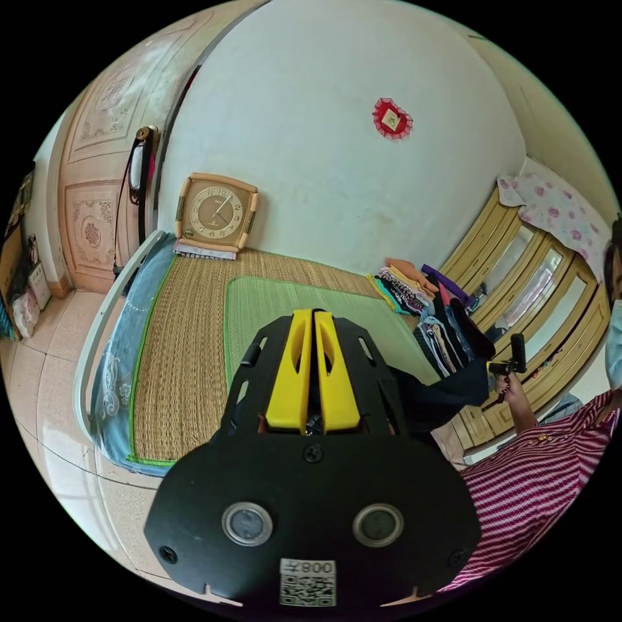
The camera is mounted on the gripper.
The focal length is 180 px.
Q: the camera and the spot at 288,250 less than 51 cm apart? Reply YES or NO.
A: NO
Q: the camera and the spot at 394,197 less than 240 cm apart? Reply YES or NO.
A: YES
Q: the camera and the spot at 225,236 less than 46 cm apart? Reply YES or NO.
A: NO
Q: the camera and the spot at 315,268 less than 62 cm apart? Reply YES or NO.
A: NO
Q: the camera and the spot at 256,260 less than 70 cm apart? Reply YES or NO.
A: NO
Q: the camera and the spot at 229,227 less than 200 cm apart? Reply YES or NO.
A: YES
